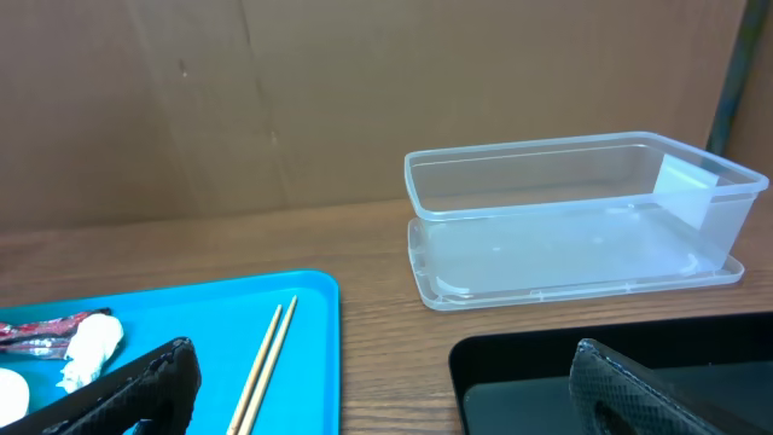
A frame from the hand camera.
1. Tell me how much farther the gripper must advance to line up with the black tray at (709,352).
around 0.156 m
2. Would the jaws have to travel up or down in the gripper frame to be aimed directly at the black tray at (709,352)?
down
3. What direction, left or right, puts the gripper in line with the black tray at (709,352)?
right
